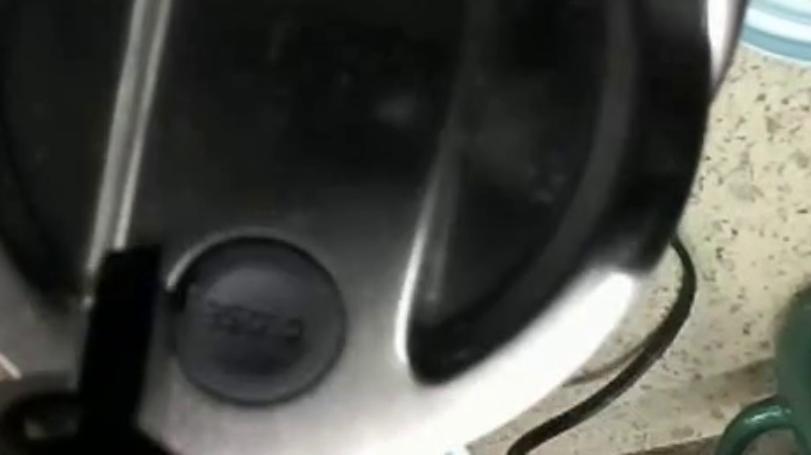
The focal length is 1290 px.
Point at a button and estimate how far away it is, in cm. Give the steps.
Position in the image: (263, 307)
Endpoints: (248, 405), (275, 243)
Span in the image = √((275 - 248)² + (405 - 243)²) = 164 px
Physical span ≈ 2.2 cm
Distance = focal length · physical span / span in the image = 1290 · 2.2 / 164 = 17.3 cm
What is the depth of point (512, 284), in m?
0.17
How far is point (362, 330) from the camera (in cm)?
16.6
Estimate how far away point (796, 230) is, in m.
0.52
